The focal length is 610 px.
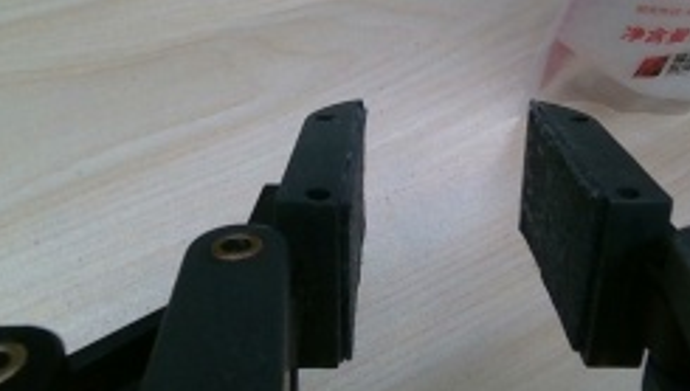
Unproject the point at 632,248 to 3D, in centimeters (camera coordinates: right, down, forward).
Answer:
(3.8, 0.7, 7.8)

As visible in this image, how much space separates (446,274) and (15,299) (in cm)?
10.2

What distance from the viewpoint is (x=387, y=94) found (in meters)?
0.18

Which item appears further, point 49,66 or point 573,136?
point 49,66

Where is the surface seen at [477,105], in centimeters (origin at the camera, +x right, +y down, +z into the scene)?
(4.1, -2.8, 18.2)

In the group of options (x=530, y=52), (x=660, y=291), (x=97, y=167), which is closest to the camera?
(x=660, y=291)

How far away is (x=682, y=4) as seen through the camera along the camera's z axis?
138 millimetres

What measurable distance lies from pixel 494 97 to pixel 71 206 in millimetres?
122

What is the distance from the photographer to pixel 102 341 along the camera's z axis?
74 mm

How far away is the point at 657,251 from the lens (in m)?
0.08

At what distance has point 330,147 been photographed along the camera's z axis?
96 mm

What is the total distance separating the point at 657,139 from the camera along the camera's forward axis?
0.18 meters

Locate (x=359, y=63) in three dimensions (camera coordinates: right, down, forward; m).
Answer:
(0.005, -0.041, 0.190)

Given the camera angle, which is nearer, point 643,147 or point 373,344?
point 373,344

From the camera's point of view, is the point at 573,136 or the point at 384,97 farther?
the point at 384,97

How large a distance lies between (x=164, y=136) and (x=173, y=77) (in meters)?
0.02

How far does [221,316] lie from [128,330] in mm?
16

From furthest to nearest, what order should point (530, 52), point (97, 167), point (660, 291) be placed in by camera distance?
1. point (530, 52)
2. point (97, 167)
3. point (660, 291)

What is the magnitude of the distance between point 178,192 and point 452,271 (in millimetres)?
74

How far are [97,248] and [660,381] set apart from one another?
0.428ft

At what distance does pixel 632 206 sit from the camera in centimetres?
7.6

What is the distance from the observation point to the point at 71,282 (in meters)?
0.15

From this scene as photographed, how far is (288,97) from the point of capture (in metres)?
0.18
